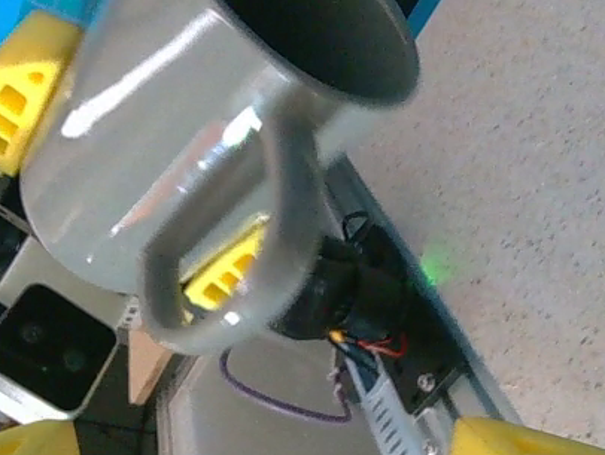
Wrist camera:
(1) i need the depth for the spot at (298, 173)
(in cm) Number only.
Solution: 12.5
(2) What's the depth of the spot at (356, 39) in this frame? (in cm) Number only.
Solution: 16.7
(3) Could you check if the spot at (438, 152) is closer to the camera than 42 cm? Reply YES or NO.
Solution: NO
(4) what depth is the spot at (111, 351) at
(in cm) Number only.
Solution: 21.8
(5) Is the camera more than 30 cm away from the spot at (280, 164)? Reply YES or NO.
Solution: NO
